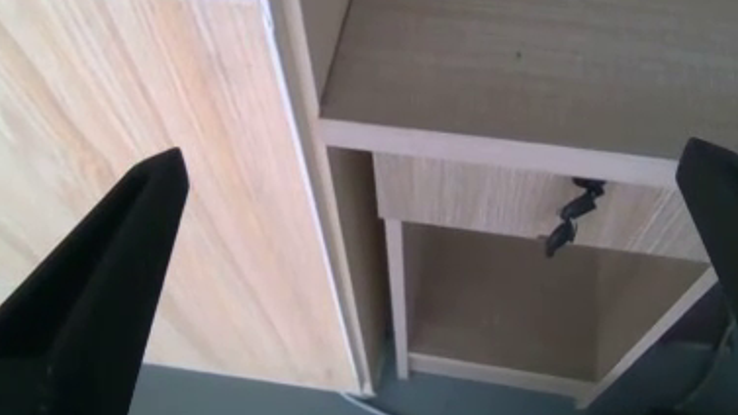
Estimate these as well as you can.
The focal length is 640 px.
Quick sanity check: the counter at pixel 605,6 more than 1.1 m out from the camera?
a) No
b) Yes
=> a) No
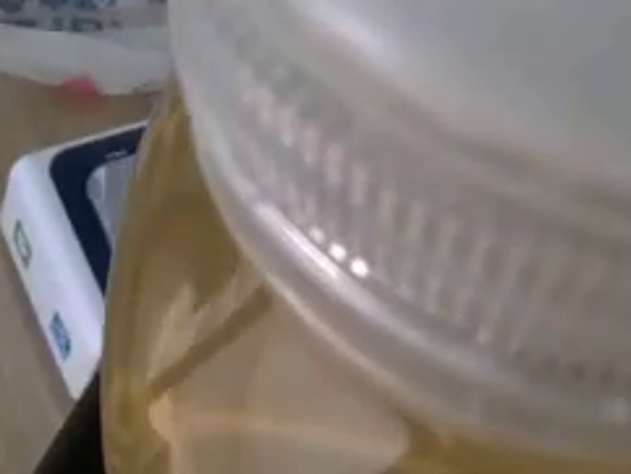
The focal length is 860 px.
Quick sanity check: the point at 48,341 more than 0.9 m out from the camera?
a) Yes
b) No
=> b) No
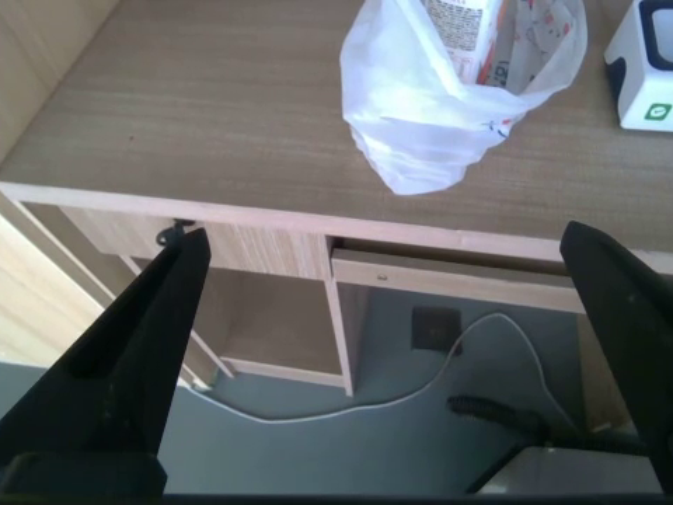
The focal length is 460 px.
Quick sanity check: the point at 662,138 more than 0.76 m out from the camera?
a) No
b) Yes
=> a) No
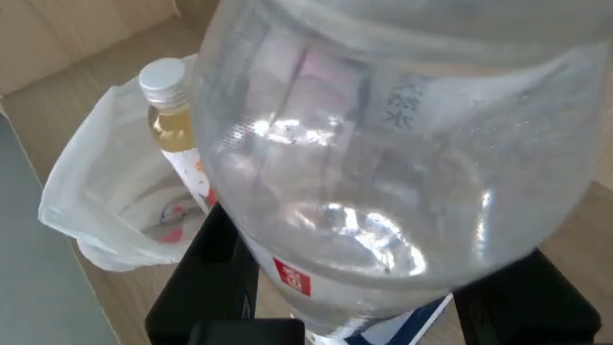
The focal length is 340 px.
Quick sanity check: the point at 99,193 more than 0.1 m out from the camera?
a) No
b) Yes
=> b) Yes
